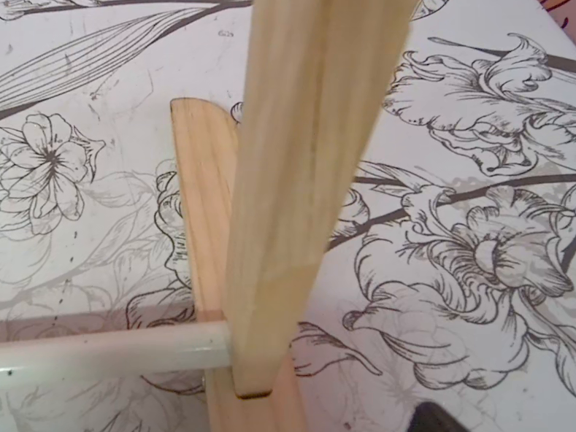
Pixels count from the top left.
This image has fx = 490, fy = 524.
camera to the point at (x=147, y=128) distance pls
23.0 centimeters.
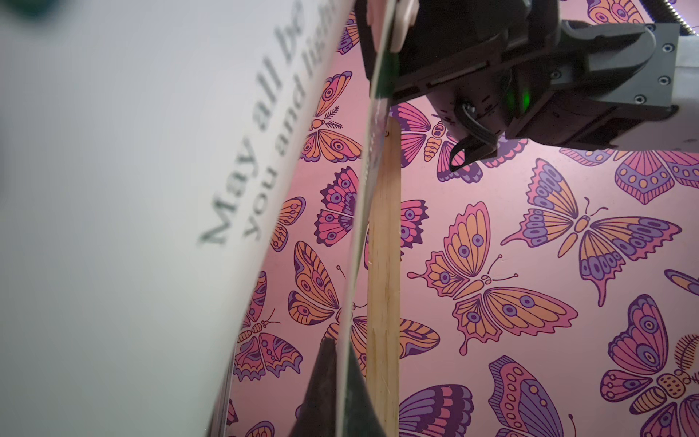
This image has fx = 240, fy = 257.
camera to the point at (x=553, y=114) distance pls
18.4 centimeters.
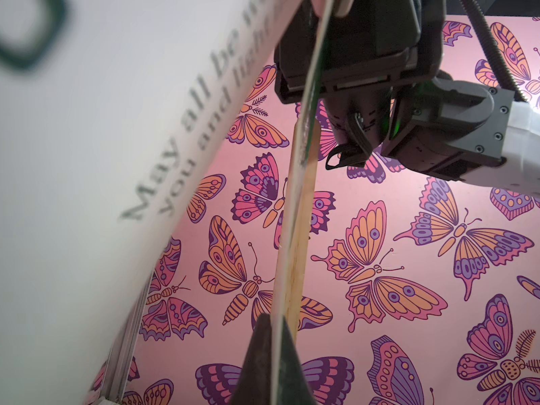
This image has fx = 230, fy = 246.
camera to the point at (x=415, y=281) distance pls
46.2 centimeters.
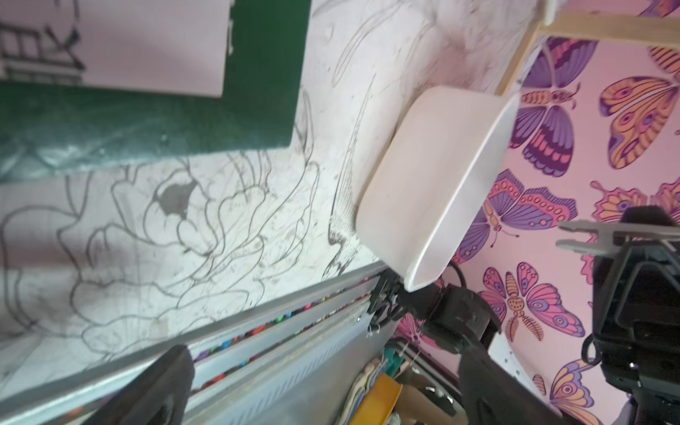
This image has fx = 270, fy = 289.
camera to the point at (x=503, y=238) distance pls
67.2 centimeters.
